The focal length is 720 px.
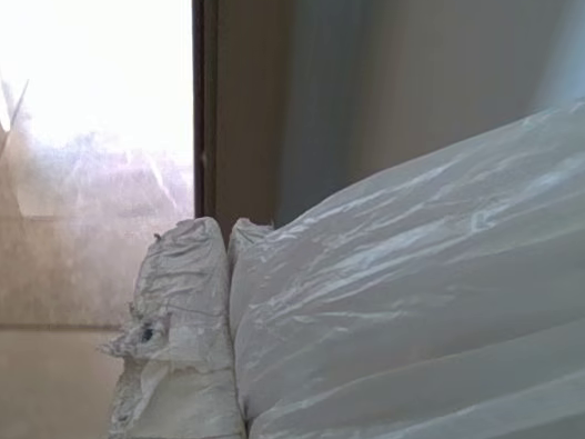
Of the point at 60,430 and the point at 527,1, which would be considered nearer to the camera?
the point at 527,1

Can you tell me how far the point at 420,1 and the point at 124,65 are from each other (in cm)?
113.8

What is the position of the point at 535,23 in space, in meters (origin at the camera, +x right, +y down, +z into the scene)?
(0.113, -0.092, 0.380)

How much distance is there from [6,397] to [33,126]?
0.66m

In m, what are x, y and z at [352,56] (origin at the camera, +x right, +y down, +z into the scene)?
(0.054, -0.159, 0.747)

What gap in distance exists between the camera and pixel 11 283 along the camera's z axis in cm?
102.4

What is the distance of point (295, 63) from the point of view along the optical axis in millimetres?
759

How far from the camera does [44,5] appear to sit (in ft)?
5.91

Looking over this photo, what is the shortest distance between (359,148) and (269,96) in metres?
0.11

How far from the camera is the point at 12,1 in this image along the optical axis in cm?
181.8

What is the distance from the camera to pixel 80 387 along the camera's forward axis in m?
0.89

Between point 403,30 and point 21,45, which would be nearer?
point 403,30

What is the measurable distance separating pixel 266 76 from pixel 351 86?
3.34 inches

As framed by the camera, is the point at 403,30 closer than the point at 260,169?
Yes

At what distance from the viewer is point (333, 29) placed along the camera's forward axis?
74.3 centimetres

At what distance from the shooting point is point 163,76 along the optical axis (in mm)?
1548

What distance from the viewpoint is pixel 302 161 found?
833 mm

